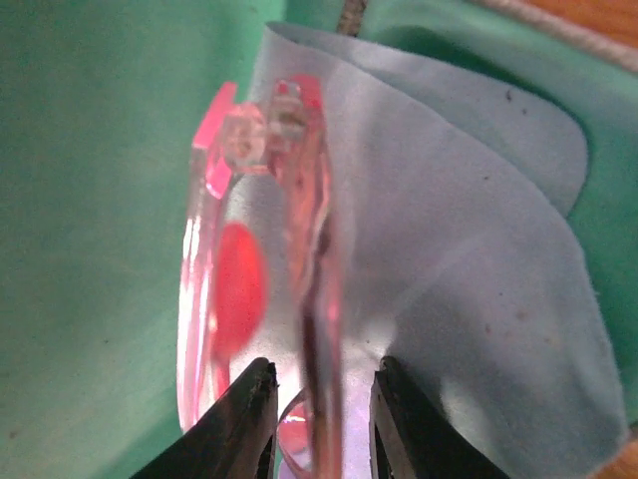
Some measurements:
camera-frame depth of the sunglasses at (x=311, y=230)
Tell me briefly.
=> The camera is 0.088 m from the sunglasses at (x=311, y=230).
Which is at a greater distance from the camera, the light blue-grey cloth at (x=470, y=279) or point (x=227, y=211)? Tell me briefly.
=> Probably point (x=227, y=211).
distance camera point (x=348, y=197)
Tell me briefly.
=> Close to 0.081 m.
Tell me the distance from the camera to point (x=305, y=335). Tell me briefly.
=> Its depth is about 0.097 m.
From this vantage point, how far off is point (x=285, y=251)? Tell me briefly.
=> Looks like 0.093 m.
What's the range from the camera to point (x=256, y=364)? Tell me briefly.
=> It's about 0.085 m away.
